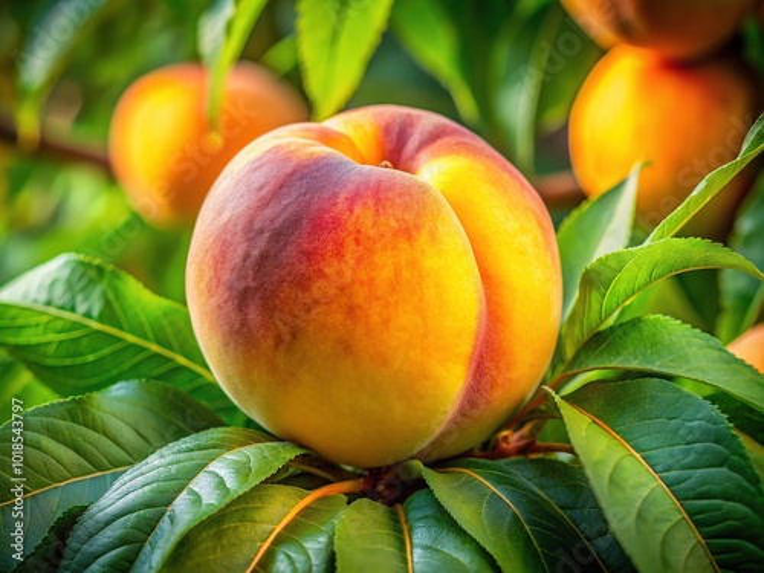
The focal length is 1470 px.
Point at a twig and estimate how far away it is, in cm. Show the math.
Pixel: (560, 190)
Endpoints: (532, 182), (584, 196)
Size in the image = √((584 − 532)² + (196 − 182)²) = 54 px
Physical size ≈ 1.7 cm
Distance = focal length × physical size / size in the image = 1470 × 1.7 / 54 = 46.3 cm
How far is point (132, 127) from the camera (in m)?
0.52
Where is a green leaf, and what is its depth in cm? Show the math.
Pixel: (595, 233)
Endpoints: (563, 315), (639, 167)
Size in the image = √((639 − 563)² + (315 − 167)²) = 166 px
Physical size ≈ 3.9 cm
Distance = focal length × physical size / size in the image = 1470 × 3.9 / 166 = 34.5 cm
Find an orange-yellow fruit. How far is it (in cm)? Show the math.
Pixel: (376, 286)
Endpoints: (196, 234), (553, 338)
Size in the image = √((553 − 196)² + (338 − 234)²) = 372 px
Physical size ≈ 7.6 cm
Distance = focal length × physical size / size in the image = 1470 × 7.6 / 372 = 30.0 cm
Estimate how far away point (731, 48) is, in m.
0.40
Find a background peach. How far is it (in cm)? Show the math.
Pixel: (187, 135)
Endpoints: (118, 179), (277, 78)
Size in the image = √((277 − 118)² + (179 − 78)²) = 188 px
Physical size ≈ 6.5 cm
Distance = focal length × physical size / size in the image = 1470 × 6.5 / 188 = 50.8 cm
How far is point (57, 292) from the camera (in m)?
0.34
